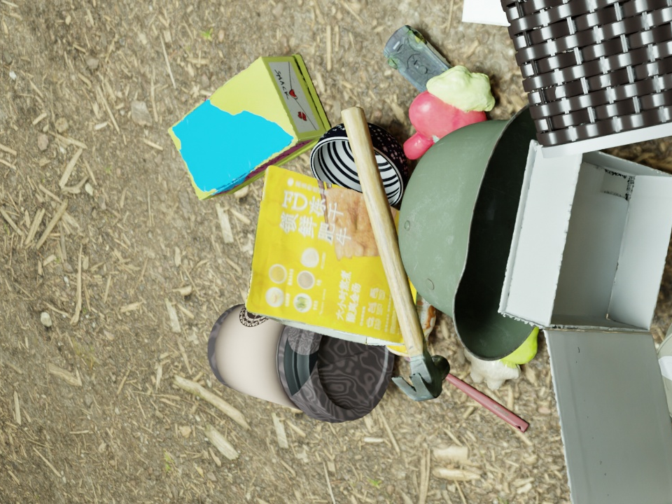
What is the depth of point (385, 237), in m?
0.690
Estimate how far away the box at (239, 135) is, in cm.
88.0
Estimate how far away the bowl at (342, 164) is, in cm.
78.9
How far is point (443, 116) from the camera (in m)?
0.705
